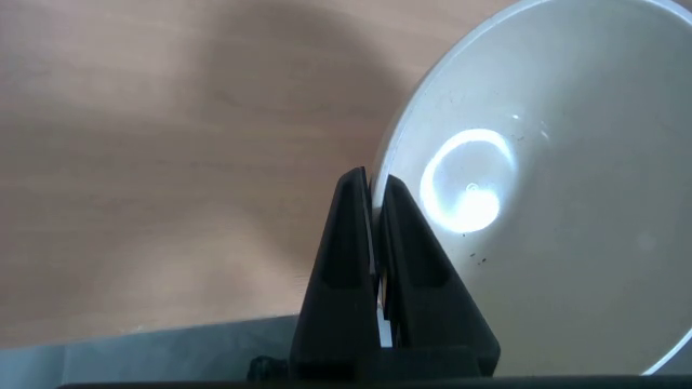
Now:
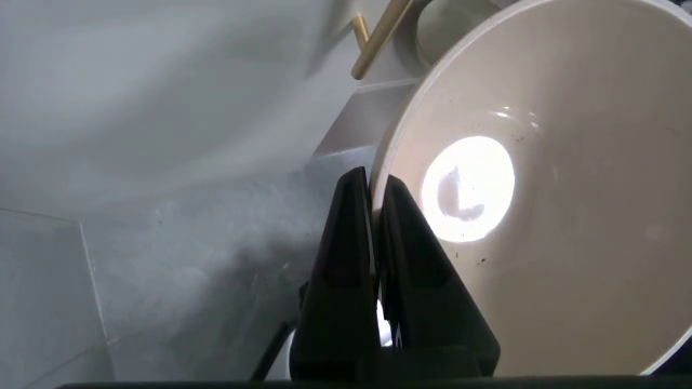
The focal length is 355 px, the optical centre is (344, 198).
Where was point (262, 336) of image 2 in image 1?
out of view
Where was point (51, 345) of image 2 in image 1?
out of view
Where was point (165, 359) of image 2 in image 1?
out of view
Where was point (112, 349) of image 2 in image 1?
out of view
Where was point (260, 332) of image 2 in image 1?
out of view
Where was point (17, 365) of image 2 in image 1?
out of view
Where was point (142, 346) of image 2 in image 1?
out of view
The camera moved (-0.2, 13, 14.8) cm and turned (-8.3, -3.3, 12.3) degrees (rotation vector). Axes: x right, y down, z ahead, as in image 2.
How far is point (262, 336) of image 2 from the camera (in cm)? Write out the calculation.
Match in image 1: out of view, so can't triangulate
Estimated depth ≈ 72.9 cm
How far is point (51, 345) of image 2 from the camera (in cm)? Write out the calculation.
Match in image 1: out of view, so can't triangulate
Estimated depth ≈ 49.9 cm
